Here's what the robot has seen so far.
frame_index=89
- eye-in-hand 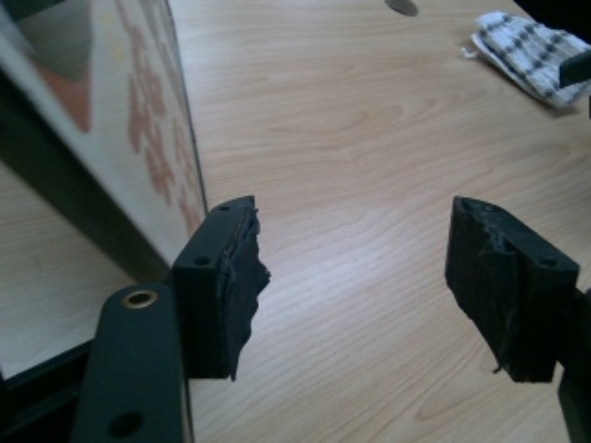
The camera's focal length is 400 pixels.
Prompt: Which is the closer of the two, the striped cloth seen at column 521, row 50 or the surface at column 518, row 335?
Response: The surface at column 518, row 335

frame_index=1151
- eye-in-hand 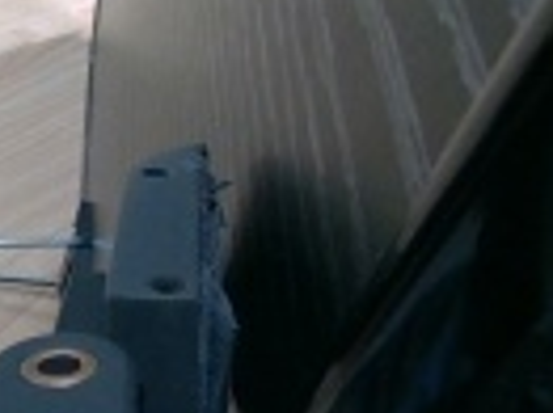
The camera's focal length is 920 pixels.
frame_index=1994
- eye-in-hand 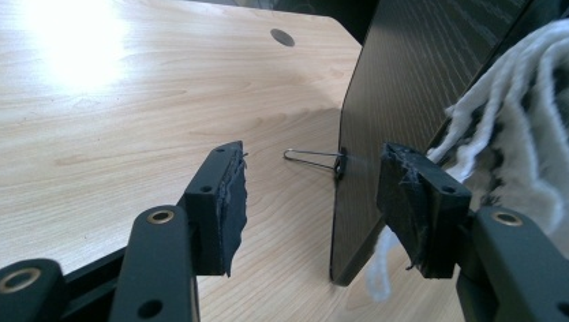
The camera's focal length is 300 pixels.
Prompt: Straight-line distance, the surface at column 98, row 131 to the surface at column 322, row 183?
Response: 9.3 inches

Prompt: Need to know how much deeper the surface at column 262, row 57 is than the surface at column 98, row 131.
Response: 7.8 inches

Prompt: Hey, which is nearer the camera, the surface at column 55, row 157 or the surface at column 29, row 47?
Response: The surface at column 55, row 157

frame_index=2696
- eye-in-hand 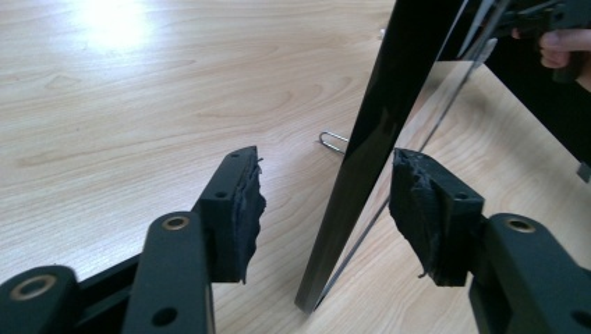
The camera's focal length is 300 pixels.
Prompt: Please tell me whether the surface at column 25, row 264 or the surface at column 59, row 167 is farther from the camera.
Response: The surface at column 59, row 167

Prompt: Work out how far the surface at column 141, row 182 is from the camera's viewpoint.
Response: 8.0 inches

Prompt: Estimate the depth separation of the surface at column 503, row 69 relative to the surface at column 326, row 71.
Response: 7.7 inches

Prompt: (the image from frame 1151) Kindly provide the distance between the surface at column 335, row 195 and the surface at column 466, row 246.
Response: 0.7 inches

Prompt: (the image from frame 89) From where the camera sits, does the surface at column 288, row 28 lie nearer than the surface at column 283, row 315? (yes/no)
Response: No

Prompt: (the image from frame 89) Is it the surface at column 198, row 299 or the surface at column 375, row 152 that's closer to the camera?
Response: The surface at column 198, row 299

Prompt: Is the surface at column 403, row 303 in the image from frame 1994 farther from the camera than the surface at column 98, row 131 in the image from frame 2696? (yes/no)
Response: Yes

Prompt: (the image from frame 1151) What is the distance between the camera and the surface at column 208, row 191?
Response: 5.0 inches

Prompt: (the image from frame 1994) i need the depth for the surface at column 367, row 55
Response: 15.2 inches

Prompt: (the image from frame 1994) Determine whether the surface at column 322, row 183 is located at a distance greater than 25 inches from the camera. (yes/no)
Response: No

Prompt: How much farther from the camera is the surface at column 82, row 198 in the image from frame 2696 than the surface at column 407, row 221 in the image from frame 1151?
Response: 4.6 inches

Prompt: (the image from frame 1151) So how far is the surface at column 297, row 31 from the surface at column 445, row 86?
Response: 1.5 inches

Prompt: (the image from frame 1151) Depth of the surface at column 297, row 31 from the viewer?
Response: 3.9 inches

